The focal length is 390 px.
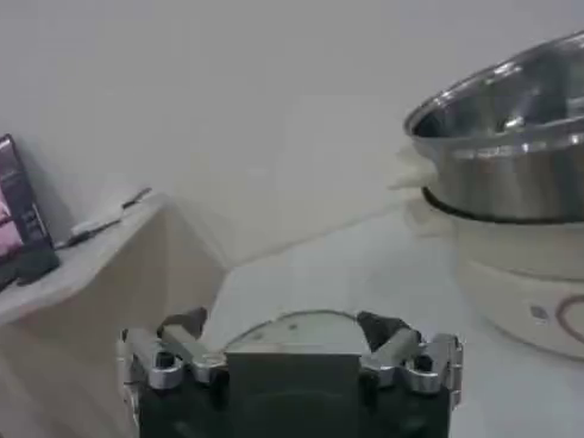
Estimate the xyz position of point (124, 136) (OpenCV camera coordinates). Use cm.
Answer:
(-34.8, -17.1, 78.9)

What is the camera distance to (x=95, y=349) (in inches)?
38.60

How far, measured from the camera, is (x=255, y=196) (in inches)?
31.79

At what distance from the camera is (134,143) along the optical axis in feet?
2.599

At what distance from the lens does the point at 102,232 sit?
2.314 ft

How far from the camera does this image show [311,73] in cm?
70.6

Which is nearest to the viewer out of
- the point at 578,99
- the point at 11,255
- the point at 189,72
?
the point at 578,99

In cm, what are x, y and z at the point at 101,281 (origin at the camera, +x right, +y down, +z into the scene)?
(-45.6, 14.9, 90.6)

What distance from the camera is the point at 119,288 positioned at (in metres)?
0.914

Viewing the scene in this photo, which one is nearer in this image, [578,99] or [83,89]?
[578,99]

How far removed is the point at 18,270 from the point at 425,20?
0.838 m

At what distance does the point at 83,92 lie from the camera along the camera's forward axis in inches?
30.05

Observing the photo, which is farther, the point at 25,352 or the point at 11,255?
the point at 25,352

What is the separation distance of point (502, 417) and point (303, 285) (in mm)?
370

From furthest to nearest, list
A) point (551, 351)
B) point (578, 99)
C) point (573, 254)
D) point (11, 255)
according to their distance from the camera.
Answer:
point (11, 255), point (578, 99), point (551, 351), point (573, 254)

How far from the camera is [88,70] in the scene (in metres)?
0.747

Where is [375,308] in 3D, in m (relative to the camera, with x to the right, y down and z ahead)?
(0.112, 0.122, 0.541)

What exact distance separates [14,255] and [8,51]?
0.422 metres

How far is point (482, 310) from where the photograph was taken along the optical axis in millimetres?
420

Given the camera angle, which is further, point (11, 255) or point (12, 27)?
point (11, 255)

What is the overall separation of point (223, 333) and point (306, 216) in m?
0.294

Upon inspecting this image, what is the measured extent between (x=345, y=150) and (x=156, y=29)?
41.6cm

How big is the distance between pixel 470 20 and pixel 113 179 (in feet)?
2.408
